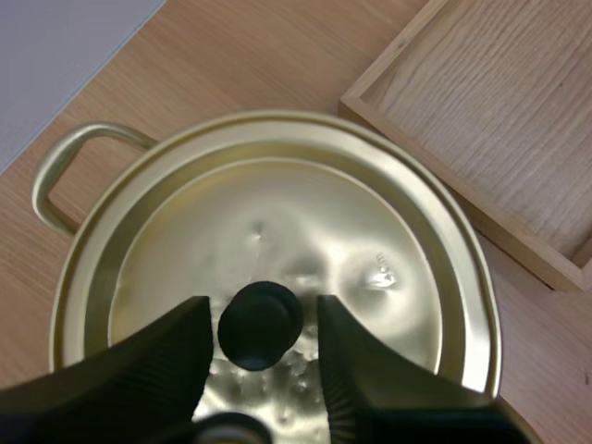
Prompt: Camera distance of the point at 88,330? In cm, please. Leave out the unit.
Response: 14.3

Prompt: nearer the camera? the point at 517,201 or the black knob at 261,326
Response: black knob at 261,326

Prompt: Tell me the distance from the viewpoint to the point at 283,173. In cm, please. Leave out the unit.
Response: 15.0

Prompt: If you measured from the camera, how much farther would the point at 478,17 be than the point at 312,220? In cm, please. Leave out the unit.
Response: 7.3

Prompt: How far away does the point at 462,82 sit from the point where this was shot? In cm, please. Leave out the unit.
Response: 21.2

